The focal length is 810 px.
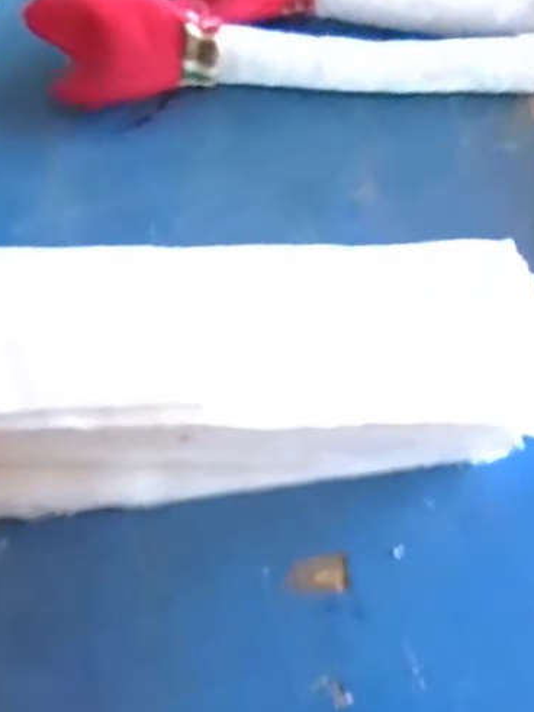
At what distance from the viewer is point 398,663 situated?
1.204ft

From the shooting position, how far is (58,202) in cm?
48.8

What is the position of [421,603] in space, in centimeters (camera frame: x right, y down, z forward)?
(7.5, 12.1, 38.2)

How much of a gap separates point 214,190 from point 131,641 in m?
0.268

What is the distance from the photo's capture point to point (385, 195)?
505mm

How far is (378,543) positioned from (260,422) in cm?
9.0

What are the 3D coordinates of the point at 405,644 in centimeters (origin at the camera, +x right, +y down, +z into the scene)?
(6.6, 13.8, 37.2)

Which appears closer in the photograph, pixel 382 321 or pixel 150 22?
pixel 382 321

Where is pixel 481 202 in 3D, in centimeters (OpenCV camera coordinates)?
(12.8, -9.0, 49.7)

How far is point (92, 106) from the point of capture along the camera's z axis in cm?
51.4

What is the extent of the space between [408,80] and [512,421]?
246 mm

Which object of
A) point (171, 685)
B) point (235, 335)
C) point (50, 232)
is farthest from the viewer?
point (50, 232)

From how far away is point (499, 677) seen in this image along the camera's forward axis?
0.367 metres

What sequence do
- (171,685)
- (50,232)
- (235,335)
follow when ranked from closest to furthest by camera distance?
(171,685)
(235,335)
(50,232)

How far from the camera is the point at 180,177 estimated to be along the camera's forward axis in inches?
19.81

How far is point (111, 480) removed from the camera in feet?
1.247

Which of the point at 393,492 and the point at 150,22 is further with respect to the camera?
the point at 150,22

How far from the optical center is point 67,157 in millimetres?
503

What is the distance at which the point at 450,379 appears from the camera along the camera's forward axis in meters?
0.391

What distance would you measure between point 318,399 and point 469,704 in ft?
0.522

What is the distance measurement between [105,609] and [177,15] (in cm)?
34.7

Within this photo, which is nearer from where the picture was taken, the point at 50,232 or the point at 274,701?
the point at 274,701

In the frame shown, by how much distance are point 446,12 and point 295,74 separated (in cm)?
10.9
